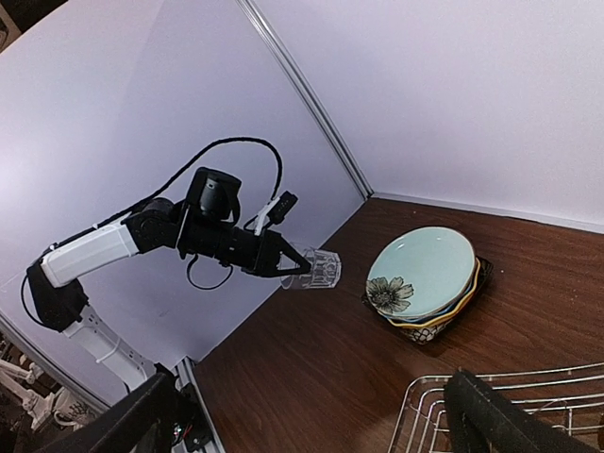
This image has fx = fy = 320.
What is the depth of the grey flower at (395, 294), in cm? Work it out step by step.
True size: about 7.4 cm
Endpoints: (368, 296), (412, 294)
Size in pixels = sqrt((412 - 368)^2 + (296 - 294)^2) = 44 px
Depth = focal length * true size / size in pixels = 320 * 7.4 / 44 = 53.8 cm
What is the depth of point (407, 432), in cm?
36.3
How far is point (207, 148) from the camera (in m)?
0.740
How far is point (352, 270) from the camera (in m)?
0.719
